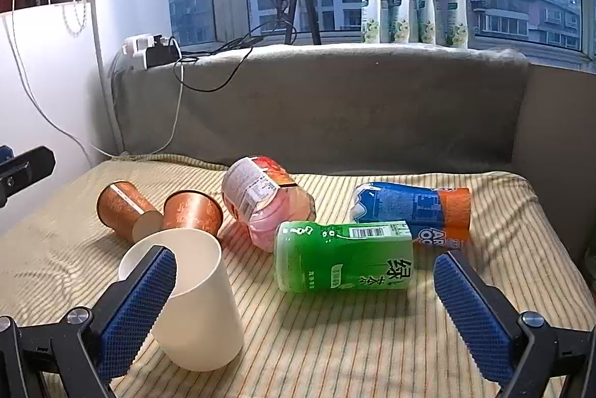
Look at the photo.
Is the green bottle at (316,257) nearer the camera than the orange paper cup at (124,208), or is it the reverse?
green bottle

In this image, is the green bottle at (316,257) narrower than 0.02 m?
Nope

